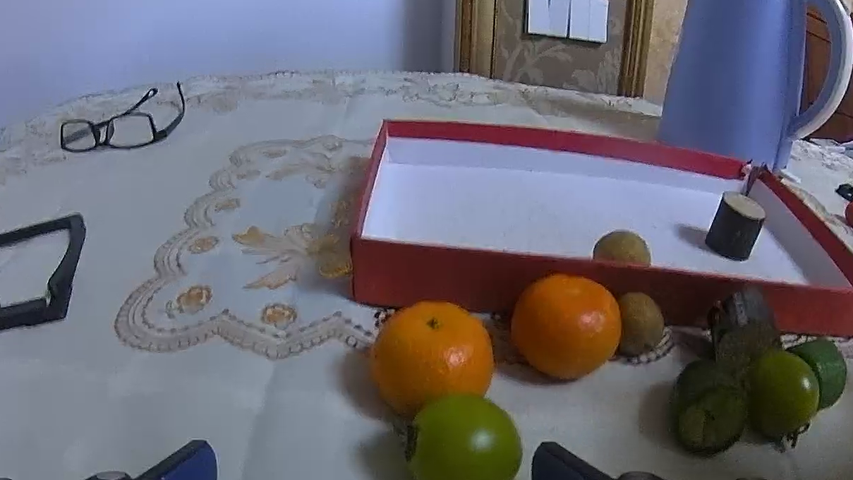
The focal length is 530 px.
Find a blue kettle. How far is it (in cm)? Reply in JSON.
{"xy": [733, 97], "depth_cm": 37.7}
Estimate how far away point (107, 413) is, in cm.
18.3
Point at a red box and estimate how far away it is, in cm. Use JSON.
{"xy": [466, 211], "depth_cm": 31.3}
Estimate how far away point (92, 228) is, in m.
0.309
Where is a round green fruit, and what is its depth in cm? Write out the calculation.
Pixel: (462, 444)
Edge pixels: (411, 472), (514, 424)
Span in the image = √((514 - 411)² + (472 - 424)²) = 114 px
Physical span ≈ 3.3 cm
Distance = focal length · physical span / span in the image = 530 · 3.3 / 114 = 15.3 cm
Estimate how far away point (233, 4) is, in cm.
82.0
